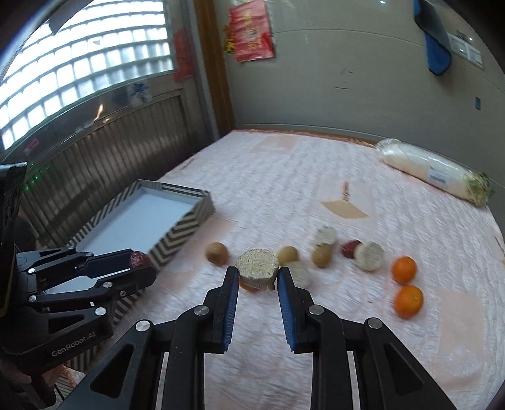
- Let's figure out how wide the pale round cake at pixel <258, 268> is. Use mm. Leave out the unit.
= 26
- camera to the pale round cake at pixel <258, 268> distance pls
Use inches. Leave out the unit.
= 4.5
